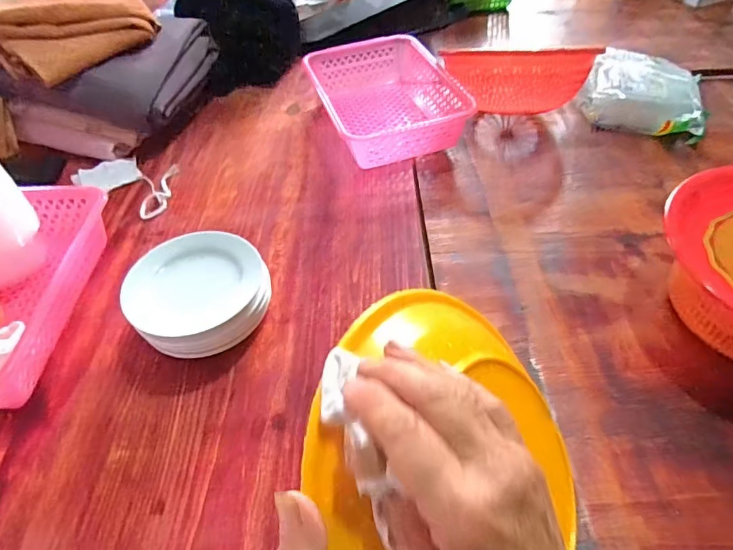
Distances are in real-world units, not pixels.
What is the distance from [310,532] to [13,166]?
0.884 m

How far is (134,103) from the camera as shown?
76.3 cm

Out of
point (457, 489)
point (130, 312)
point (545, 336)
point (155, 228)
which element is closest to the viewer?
point (457, 489)

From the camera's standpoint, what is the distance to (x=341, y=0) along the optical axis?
1090mm

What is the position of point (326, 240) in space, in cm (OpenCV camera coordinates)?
(-5.4, -4.7, 65.1)

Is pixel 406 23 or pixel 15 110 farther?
pixel 406 23

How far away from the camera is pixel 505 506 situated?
0.184 meters

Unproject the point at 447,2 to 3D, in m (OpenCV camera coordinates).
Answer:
(0.191, -0.643, 1.128)

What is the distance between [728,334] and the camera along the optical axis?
0.487 m

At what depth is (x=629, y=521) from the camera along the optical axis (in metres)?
0.404

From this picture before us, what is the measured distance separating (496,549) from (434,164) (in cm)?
66.5

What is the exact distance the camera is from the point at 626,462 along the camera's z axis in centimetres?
43.8

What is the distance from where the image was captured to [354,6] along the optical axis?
41.06 inches

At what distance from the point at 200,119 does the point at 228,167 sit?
0.176 metres

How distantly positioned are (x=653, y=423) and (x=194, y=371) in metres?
0.472

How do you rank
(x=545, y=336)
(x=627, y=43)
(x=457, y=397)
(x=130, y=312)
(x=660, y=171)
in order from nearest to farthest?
(x=457, y=397) < (x=130, y=312) < (x=545, y=336) < (x=660, y=171) < (x=627, y=43)

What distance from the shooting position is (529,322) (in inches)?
21.97

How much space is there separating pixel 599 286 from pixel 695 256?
0.110 meters

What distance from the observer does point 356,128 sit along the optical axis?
0.836m

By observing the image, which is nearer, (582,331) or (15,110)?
(582,331)

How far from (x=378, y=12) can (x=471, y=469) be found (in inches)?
41.33

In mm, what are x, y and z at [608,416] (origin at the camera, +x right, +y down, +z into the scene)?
(240, 140, 475)

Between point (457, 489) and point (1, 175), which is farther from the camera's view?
point (1, 175)
